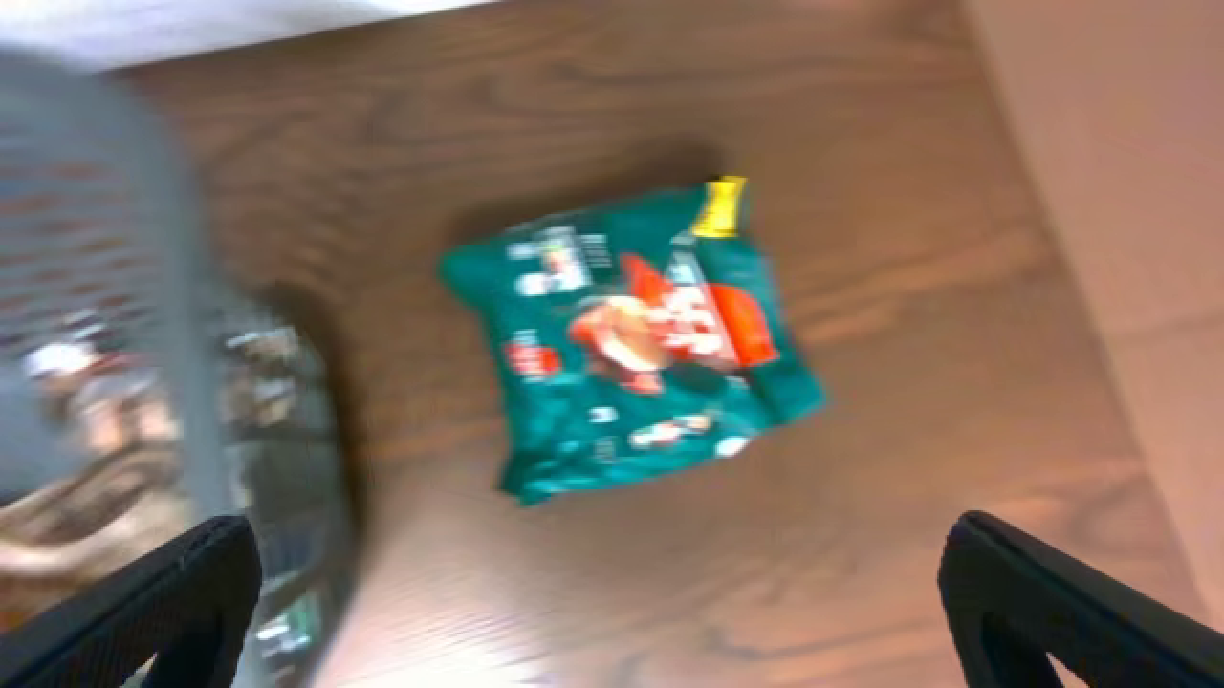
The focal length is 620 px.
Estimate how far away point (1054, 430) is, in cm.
51.5
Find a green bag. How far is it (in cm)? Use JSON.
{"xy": [622, 297], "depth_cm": 41.0}
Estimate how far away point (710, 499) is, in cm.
47.7
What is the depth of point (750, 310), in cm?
46.2
